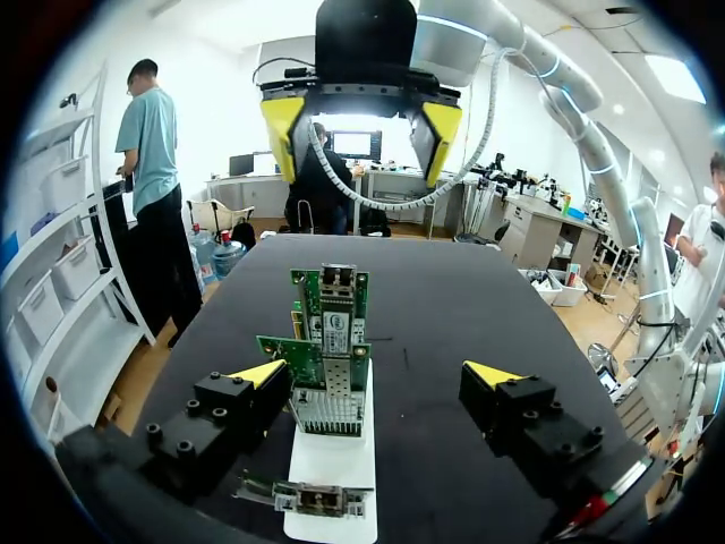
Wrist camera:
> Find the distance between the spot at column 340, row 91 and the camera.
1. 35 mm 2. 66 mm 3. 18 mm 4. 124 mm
4
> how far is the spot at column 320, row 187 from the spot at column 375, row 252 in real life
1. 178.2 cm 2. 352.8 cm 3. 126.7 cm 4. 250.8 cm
3
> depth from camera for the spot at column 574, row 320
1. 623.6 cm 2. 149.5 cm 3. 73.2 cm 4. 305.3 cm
2
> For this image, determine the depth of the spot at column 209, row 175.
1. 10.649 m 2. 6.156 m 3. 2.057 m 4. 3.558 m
3
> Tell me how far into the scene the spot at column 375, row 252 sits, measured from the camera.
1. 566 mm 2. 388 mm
1
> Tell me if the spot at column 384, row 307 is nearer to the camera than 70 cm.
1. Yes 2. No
1
